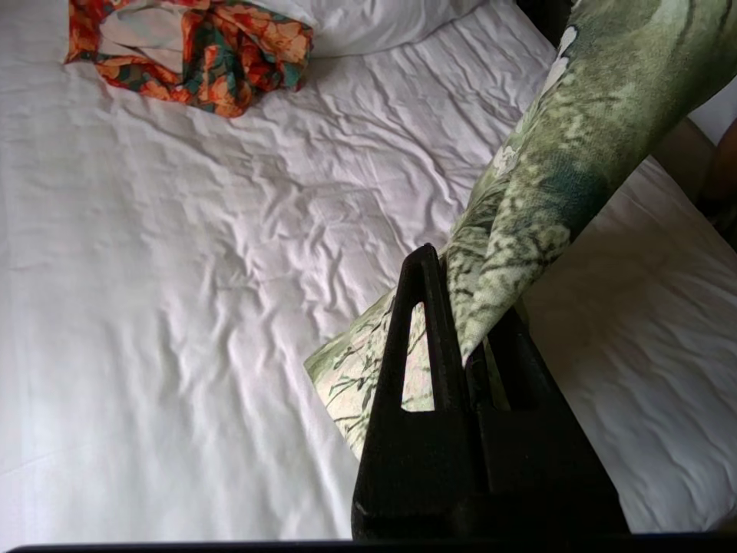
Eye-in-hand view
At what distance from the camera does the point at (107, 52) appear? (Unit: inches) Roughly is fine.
38 in
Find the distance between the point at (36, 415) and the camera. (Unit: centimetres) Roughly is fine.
62 cm
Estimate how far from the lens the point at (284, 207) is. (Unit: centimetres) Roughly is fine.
83 cm
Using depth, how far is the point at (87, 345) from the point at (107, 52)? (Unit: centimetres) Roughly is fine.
60 cm
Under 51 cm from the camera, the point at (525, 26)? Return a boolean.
false
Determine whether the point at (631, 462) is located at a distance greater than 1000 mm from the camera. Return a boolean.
false
